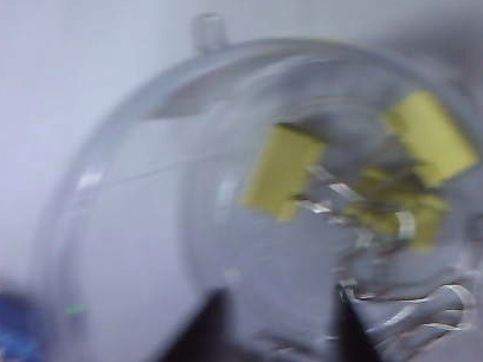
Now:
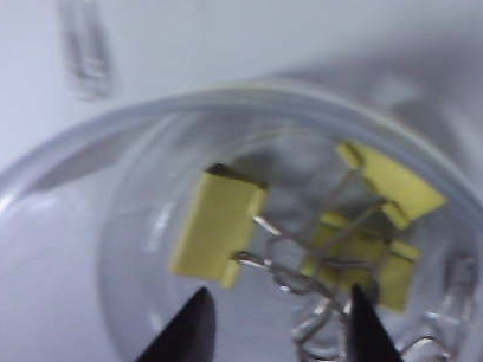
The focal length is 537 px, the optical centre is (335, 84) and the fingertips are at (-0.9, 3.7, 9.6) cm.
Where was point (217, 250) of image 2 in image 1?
[279, 189]
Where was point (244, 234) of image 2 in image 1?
[301, 179]
